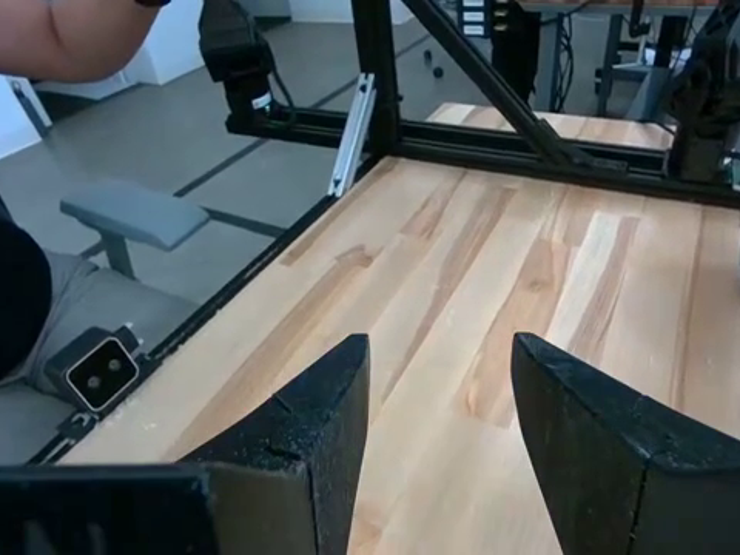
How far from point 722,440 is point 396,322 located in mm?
363

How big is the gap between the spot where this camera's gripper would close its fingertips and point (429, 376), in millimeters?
272

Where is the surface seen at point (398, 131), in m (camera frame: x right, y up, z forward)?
(0.038, 0.189, 0.655)

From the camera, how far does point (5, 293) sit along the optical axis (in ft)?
2.239

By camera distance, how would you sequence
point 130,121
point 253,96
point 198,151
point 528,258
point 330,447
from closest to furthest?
point 330,447 < point 528,258 < point 253,96 < point 198,151 < point 130,121

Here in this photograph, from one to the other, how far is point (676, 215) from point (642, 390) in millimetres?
239

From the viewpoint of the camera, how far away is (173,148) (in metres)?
3.135

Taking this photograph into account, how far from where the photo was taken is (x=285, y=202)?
2441mm

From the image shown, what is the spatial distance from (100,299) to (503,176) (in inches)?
23.29

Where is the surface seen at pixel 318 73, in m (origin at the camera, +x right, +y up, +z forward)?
(-0.346, 1.389, 3.450)

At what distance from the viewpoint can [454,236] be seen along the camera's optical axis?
510mm

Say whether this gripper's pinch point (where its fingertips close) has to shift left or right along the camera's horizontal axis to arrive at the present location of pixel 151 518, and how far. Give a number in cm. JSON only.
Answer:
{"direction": "left", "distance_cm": 3.3}

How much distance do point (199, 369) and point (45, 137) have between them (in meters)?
3.938

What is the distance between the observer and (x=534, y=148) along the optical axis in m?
0.567

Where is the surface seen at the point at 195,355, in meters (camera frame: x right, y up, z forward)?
(-0.144, -0.065, 0.428)

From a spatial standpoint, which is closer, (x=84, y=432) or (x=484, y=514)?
(x=484, y=514)

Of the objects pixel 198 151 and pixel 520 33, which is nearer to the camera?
pixel 520 33

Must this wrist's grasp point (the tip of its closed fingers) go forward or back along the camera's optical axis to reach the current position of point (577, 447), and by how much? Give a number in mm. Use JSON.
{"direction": "back", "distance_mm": 32}

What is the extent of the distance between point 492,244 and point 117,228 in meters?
0.602

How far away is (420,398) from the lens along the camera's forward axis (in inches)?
14.15

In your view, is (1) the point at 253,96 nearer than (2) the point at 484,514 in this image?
No

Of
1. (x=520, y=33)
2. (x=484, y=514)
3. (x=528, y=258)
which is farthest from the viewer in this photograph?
(x=520, y=33)

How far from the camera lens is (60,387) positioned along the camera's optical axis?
36.6 centimetres

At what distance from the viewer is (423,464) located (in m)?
0.319

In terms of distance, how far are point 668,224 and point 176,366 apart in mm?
471

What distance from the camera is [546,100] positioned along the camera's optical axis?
1.599 meters

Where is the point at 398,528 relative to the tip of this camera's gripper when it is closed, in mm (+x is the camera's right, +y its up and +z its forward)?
(-1, -126, 182)
